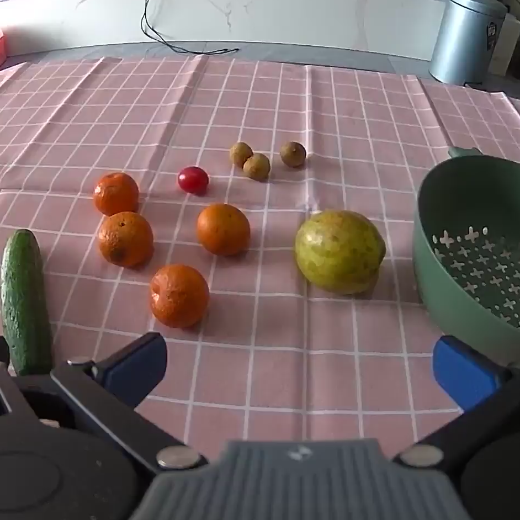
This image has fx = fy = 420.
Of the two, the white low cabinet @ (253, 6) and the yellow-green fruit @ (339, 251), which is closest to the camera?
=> The yellow-green fruit.
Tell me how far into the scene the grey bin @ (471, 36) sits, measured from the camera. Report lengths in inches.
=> 55.1 in.
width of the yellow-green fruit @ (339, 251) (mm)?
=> 68 mm.
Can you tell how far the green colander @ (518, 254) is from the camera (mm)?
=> 385 mm.
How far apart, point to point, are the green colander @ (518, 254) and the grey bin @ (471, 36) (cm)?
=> 137.8 cm.
